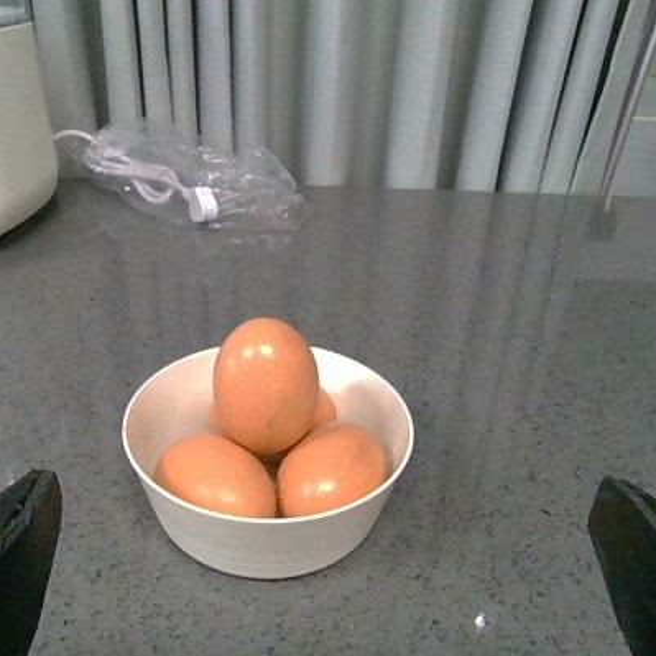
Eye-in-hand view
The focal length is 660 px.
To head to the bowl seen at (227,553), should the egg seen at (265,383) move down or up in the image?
down

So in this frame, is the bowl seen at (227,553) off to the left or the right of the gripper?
left

